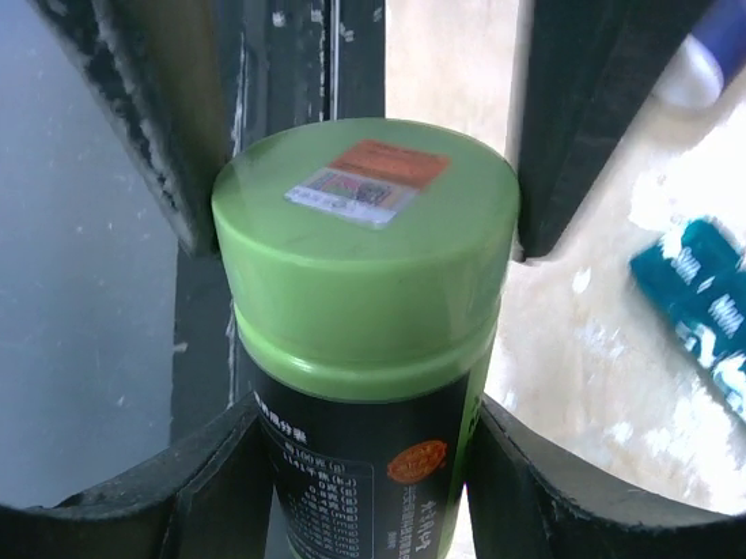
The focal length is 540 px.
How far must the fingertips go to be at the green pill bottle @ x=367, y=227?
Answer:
81 millimeters
